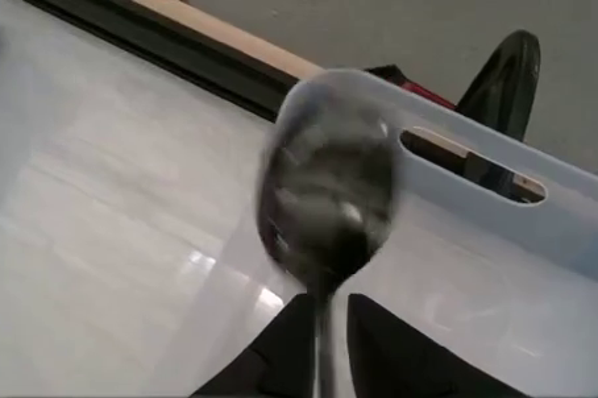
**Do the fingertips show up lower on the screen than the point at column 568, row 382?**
No.

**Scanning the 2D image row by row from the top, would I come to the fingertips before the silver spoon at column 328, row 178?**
No.

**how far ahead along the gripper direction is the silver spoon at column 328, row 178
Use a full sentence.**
Looking down the gripper's axis, the fingertips are behind the silver spoon at column 328, row 178 by 23 mm.

